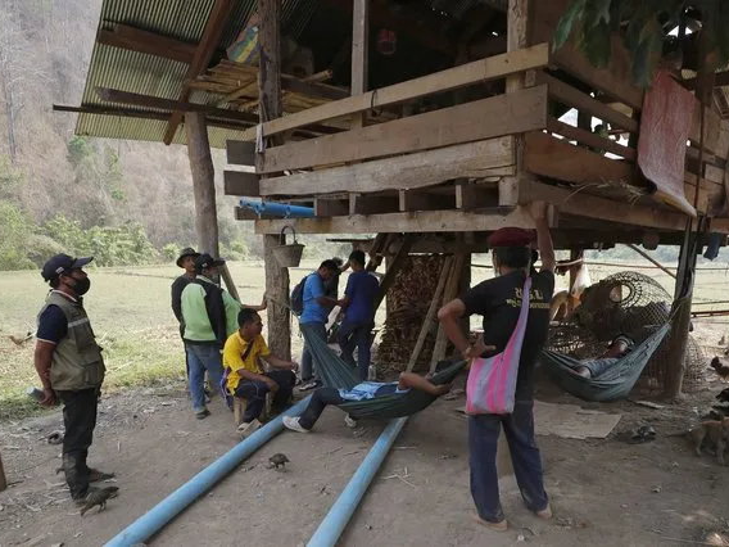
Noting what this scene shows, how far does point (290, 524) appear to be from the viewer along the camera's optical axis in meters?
2.85

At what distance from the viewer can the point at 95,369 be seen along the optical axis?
321 cm

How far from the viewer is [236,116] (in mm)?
5986

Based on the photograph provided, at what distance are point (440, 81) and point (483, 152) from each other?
0.52 metres

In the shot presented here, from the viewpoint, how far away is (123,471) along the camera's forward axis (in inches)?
147

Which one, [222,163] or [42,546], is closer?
[42,546]

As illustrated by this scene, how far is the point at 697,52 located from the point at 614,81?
1417 millimetres

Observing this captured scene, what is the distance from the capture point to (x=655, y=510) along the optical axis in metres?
2.89

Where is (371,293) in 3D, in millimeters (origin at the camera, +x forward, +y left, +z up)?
(5159, -69, -198)

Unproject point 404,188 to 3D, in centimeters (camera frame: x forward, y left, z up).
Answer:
(322, -25, 53)

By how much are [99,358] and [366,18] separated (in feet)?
9.43

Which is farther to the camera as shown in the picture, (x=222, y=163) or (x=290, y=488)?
(x=222, y=163)

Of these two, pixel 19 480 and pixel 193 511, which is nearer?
pixel 193 511

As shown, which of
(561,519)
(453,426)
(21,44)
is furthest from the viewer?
(21,44)

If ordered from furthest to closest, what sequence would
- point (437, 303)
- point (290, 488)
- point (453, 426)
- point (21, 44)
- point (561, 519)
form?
1. point (21, 44)
2. point (437, 303)
3. point (453, 426)
4. point (290, 488)
5. point (561, 519)

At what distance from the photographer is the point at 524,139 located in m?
2.69

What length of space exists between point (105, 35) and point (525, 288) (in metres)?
4.38

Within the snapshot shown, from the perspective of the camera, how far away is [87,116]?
19.1ft

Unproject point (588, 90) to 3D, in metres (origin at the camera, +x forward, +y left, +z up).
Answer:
(5.55, -2.38, 1.94)

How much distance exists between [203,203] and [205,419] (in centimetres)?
221

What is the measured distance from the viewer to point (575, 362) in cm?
445

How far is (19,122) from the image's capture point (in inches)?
1364

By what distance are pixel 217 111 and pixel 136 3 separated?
4.24 ft
